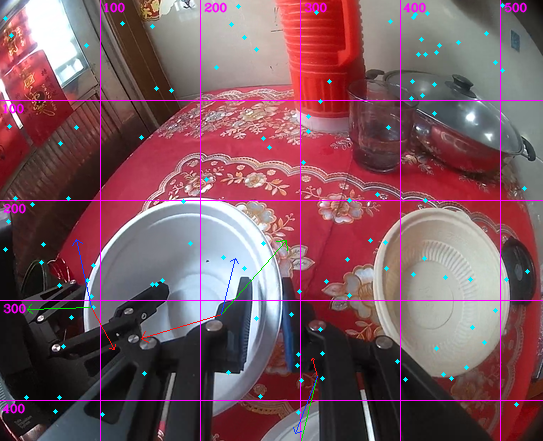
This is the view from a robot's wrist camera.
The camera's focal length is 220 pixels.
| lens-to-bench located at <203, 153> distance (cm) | 35.6 |
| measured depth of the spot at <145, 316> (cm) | 12.1 |
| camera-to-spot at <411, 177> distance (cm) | 24.2 |
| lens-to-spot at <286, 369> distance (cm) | 15.3 |
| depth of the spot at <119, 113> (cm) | 52.8 |
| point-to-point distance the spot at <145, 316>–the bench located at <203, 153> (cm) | 29.9 |
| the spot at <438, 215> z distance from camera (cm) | 15.7 |
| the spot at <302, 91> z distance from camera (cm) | 29.2 |
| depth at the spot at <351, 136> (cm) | 25.2 |
